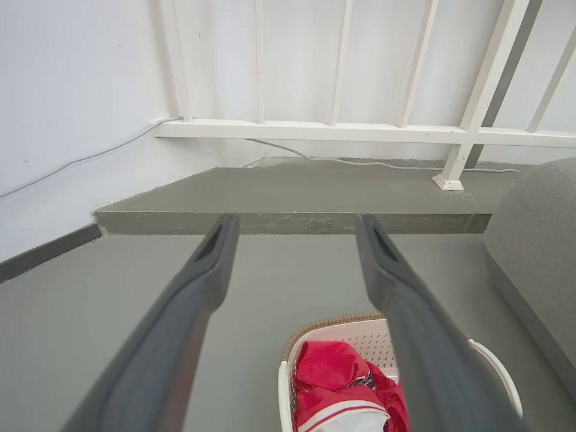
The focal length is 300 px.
Q1. What's the distance to the spot at x=414, y=39 from the camera position (cm)? Answer in JSON.
A1. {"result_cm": 87.3}

Q2. The basket at x=359, y=336 or the spot at x=393, y=15, farther from camera? Answer in JSON.
A2. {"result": "spot at x=393, y=15"}

Q3. I'd like to know the distance between the spot at x=414, y=39 and the basket at x=359, y=336. Measure in cm. Answer in JSON.
A3. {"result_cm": 87.9}

